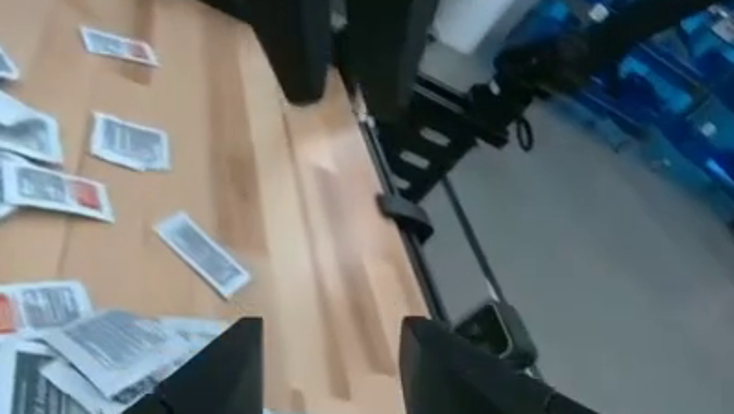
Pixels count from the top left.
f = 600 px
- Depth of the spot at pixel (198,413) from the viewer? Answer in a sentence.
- It's 2.6 inches away.
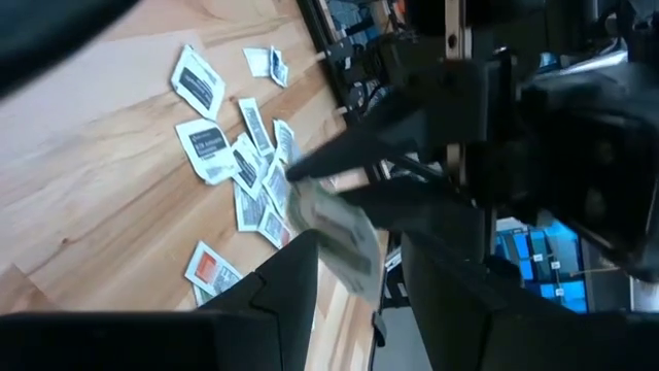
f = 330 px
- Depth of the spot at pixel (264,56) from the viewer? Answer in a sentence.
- It's 16.7 inches away.
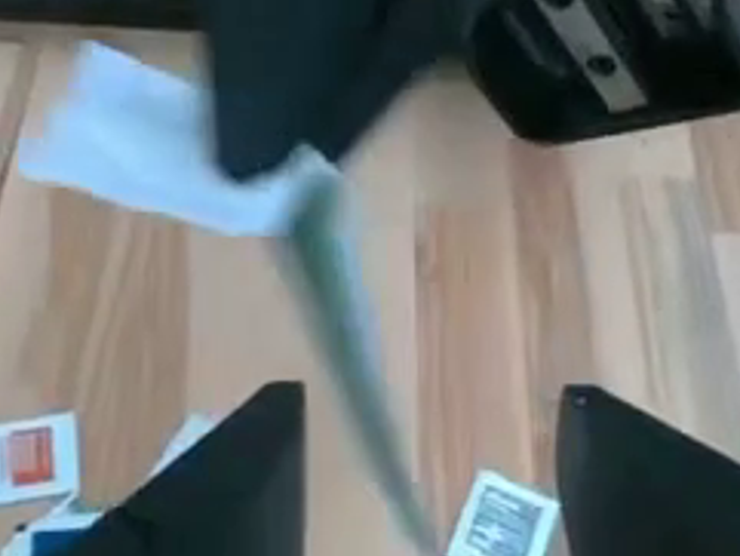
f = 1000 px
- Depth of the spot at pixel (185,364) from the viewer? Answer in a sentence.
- It's 15.2 inches away.
